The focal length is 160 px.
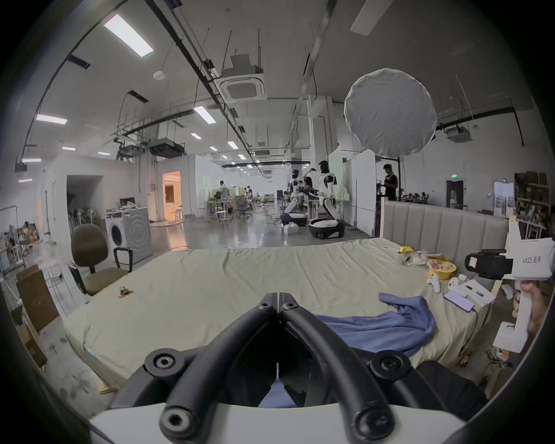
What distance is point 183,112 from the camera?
3920 millimetres

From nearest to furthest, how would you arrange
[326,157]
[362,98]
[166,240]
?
1. [362,98]
2. [166,240]
3. [326,157]

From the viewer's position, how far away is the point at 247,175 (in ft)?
24.158

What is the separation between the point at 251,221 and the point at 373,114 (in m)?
5.004

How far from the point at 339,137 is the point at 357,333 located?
736.8 cm

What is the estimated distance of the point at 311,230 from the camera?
3345 millimetres

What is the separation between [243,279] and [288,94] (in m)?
7.283

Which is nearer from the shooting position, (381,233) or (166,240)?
(381,233)

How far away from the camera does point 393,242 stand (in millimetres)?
1169

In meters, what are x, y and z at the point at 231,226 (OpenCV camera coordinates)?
(-1.437, 0.116, 5.040)

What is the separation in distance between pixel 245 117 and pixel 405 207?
324.64 inches

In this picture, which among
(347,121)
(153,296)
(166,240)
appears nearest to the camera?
(153,296)

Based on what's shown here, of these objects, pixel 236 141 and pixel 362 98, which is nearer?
pixel 362 98

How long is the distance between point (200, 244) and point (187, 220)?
12.201 feet

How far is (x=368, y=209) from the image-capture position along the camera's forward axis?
2990 mm

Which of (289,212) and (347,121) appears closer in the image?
(347,121)

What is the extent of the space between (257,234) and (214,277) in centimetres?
321.7

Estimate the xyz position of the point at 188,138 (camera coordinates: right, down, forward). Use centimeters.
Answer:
(-425.3, -403.4, 648.3)

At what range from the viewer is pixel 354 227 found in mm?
3791

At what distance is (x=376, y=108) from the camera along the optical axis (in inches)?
38.80

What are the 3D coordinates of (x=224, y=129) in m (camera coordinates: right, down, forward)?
(-2.439, -4.277, 6.560)

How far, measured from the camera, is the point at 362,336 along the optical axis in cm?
38.1

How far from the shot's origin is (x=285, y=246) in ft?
9.827
